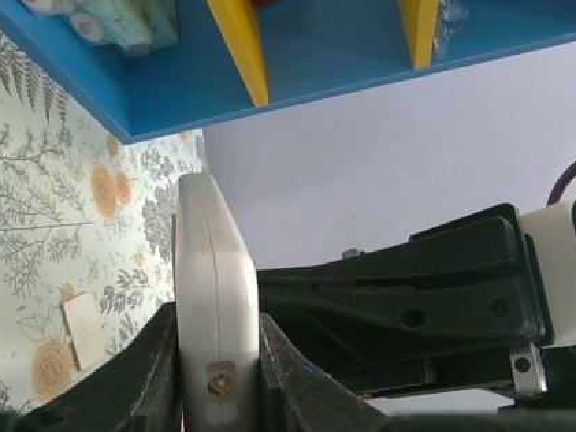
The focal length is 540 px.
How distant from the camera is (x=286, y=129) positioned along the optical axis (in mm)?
846

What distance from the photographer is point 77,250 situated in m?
0.375

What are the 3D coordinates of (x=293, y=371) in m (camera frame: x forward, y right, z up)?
(0.096, 0.001, -0.028)

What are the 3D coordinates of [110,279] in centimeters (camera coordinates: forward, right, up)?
(41.7, -14.3, -5.1)

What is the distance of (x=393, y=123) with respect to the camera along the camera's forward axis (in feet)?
2.713

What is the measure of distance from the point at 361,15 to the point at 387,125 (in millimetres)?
361

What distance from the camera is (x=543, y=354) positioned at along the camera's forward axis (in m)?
0.288

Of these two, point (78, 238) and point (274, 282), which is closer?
point (274, 282)

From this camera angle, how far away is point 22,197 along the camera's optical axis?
0.320m

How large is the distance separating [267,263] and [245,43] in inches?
19.00

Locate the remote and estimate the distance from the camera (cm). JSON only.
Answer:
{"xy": [215, 294], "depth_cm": 10.8}

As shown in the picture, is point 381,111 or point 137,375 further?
point 381,111

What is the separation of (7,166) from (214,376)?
262mm

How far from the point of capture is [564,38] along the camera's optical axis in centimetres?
44.8

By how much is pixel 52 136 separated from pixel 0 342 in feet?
0.526

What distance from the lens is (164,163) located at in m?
0.610

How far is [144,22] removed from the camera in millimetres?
411

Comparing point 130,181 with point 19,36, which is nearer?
point 19,36
